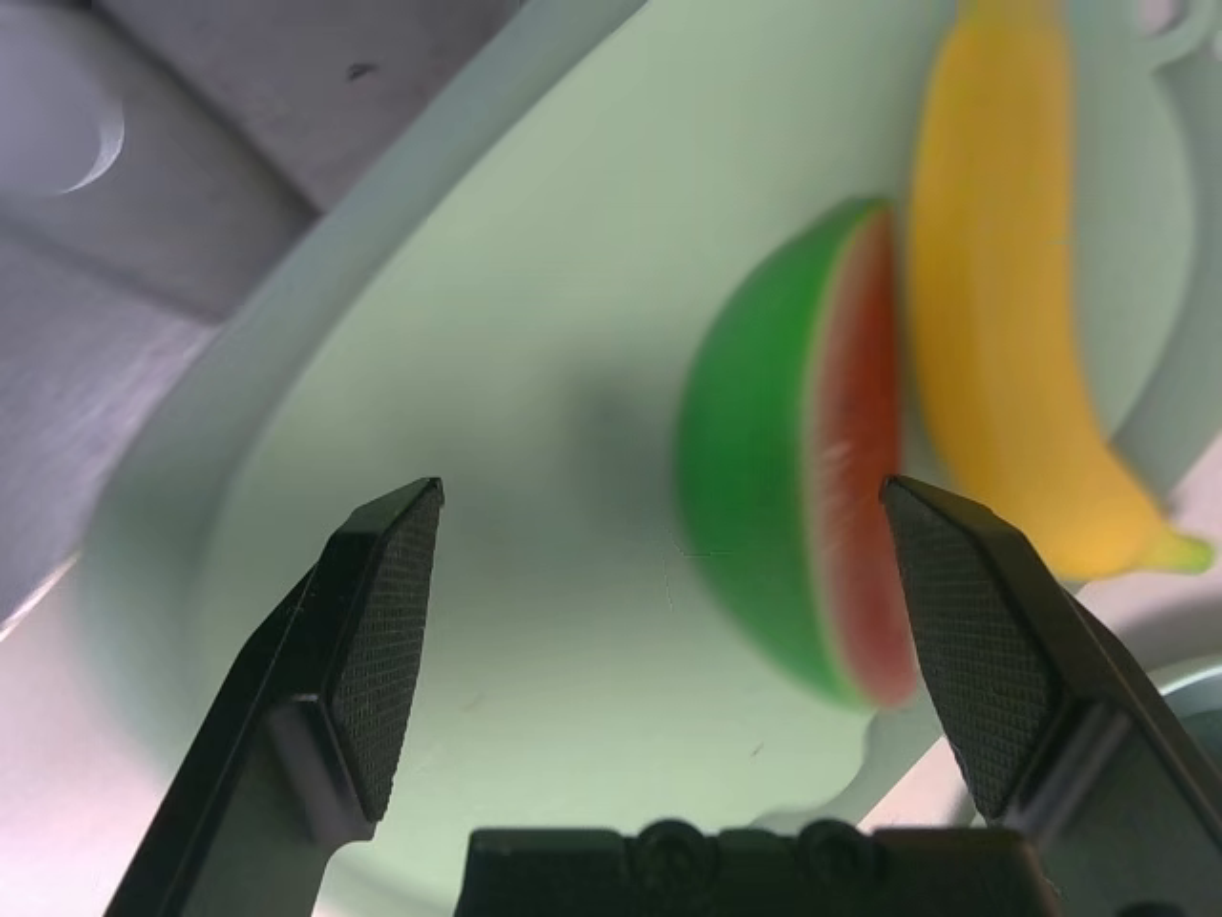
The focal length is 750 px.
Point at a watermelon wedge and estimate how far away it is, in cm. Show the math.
Location: (787, 449)
Edge pixels: (778, 253), (802, 680)
Apparent size = sqrt((802 - 778)^2 + (680 - 253)^2) = 428 px
Physical size ≈ 11.8 cm
Distance = focal length * physical size / apparent size = 750 * 11.8 / 428 = 20.7 cm
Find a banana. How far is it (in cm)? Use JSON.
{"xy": [1007, 409], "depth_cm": 17.8}
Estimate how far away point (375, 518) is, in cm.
10.7
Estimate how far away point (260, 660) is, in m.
0.081
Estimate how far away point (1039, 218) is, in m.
0.173
